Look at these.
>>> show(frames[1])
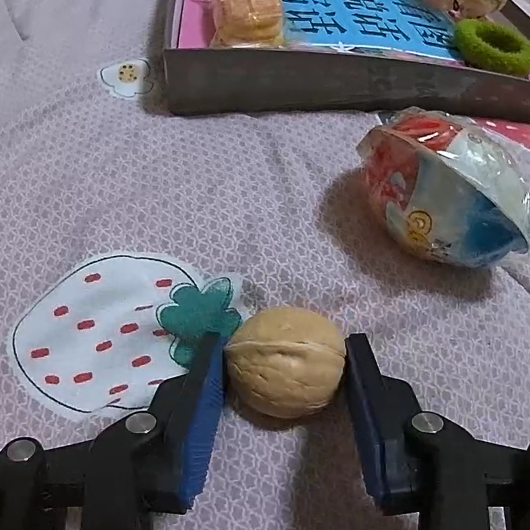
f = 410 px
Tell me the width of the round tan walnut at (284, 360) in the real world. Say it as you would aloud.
three centimetres
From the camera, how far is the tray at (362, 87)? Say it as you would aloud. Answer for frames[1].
twenty centimetres
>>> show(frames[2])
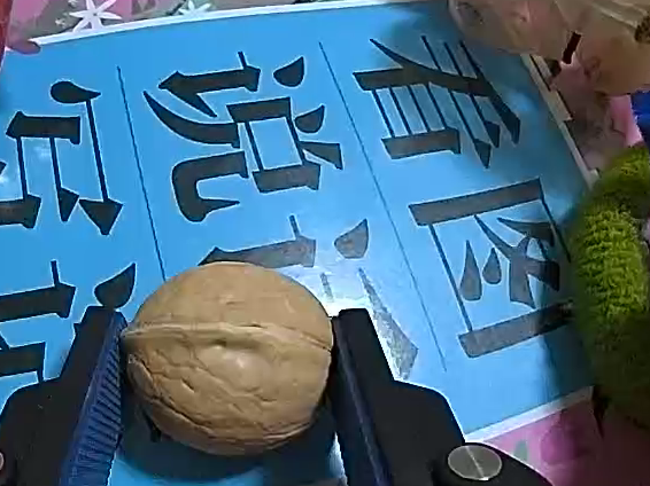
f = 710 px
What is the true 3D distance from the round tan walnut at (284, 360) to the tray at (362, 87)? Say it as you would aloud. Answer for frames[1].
sixteen centimetres
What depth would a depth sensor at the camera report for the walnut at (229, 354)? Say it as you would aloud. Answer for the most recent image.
ten centimetres
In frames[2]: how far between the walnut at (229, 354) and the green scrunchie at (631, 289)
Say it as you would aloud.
nine centimetres
